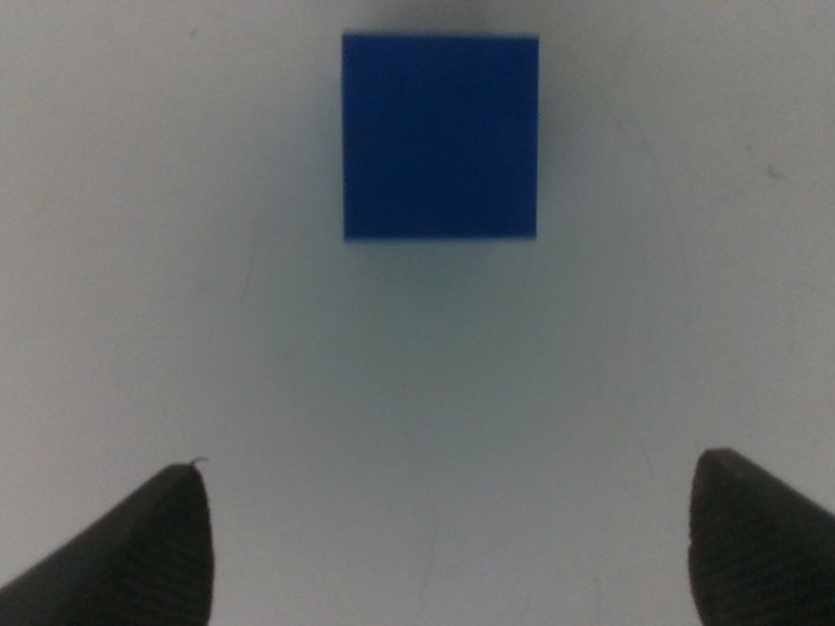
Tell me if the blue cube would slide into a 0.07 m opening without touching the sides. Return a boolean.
true
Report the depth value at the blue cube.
0.199 m
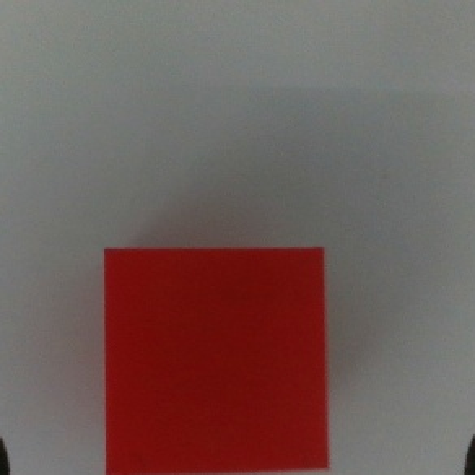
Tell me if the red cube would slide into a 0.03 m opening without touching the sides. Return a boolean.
false
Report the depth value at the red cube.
0.152 m
